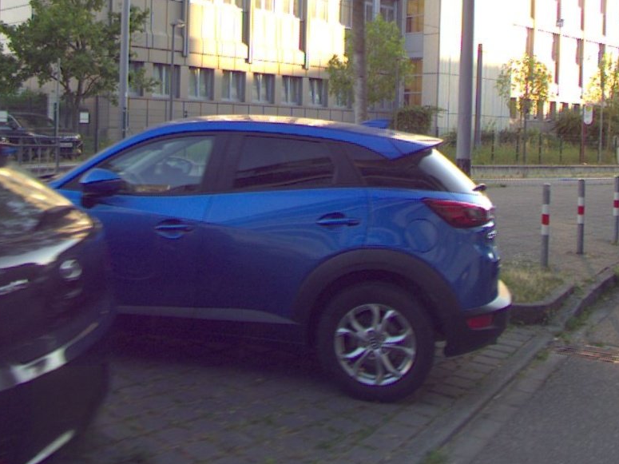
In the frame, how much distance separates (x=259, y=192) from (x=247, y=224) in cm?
20

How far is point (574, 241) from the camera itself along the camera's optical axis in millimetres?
10539

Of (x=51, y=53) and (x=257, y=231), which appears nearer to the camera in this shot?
(x=257, y=231)

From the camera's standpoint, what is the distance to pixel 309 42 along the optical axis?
1704 inches

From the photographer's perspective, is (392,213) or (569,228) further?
(569,228)

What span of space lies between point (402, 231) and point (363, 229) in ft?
0.70

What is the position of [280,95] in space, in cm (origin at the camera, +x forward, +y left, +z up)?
(4209, 158, 701)

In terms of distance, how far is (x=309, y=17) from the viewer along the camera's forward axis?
43115 millimetres

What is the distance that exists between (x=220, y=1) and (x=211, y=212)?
117 ft

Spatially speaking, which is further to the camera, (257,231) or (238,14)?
(238,14)

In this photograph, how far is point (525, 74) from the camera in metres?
49.1

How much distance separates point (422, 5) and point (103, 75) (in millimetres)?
28263

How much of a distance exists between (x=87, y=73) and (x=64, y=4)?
9.18 ft

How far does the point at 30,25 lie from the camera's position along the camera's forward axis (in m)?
28.5

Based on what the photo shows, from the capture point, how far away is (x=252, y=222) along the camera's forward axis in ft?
15.1

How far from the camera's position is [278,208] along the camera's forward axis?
460cm

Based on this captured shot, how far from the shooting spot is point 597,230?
38.8 ft

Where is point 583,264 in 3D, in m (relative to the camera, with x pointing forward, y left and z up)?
(8.95, -2.82, -0.30)

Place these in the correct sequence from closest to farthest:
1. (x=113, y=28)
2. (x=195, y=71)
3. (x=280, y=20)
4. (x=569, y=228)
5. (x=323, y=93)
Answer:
(x=569, y=228) < (x=113, y=28) < (x=195, y=71) < (x=280, y=20) < (x=323, y=93)

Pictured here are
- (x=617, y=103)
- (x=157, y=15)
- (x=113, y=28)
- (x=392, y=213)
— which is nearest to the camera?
(x=392, y=213)

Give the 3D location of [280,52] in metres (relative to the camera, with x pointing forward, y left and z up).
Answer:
(41.73, 1.53, 9.15)

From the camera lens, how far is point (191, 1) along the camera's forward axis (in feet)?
121

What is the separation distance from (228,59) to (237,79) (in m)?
1.57
